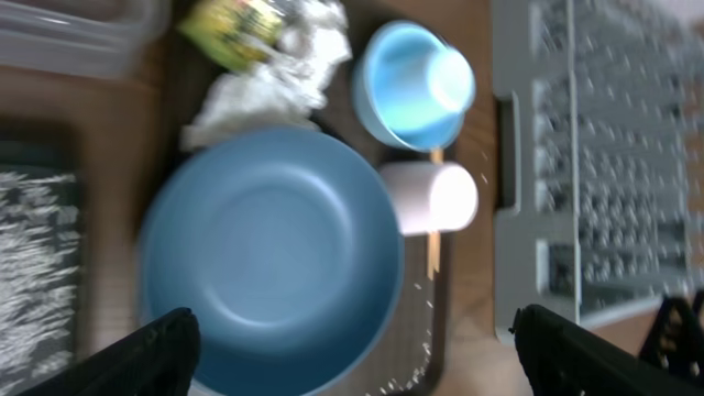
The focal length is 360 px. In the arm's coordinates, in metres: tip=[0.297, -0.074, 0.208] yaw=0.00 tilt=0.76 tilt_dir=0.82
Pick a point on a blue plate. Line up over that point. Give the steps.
Blue plate: pixel (272, 241)
Going straight down, the gripper lands at: (201, 257)
Error right in the image ≈ 0.056 m
Error up in the image ≈ 0.012 m
Image right, in the arm's axes = (cos(yaw), sin(yaw)) = (cos(0.00), sin(0.00)) = (1.000, 0.000)
Image up, in the arm's axes = (-sin(yaw), cos(yaw)) = (0.000, 1.000)
Move = error right × image right + error up × image up = 0.056 × (1.000, 0.000) + 0.012 × (0.000, 1.000) = (0.056, 0.012) m
Target = tip + move = (0.297, -0.074) + (0.056, 0.012) = (0.353, -0.062) m
Distance to move = √(0.056² + 0.012²) = 0.057 m
Lined up to begin with (within 0.02 m)? 0.057 ≥ 0.02, so no
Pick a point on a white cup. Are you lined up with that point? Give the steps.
White cup: pixel (433, 193)
Going straight down, the gripper lands at: (201, 257)
Error right in the image ≈ 0.165 m
Error up in the image ≈ 0.054 m
Image right, in the arm's axes = (cos(yaw), sin(yaw)) = (cos(0.00), sin(0.00)) = (1.000, 0.000)
Image up, in the arm's axes = (-sin(yaw), cos(yaw)) = (0.000, 1.000)
Move = error right × image right + error up × image up = 0.165 × (1.000, 0.000) + 0.054 × (0.000, 1.000) = (0.165, 0.054) m
Target = tip + move = (0.297, -0.074) + (0.165, 0.054) = (0.462, -0.020) m
Distance to move = √(0.165² + 0.054²) = 0.174 m
Lined up (within 0.02 m)? 0.174 ≥ 0.02, so no
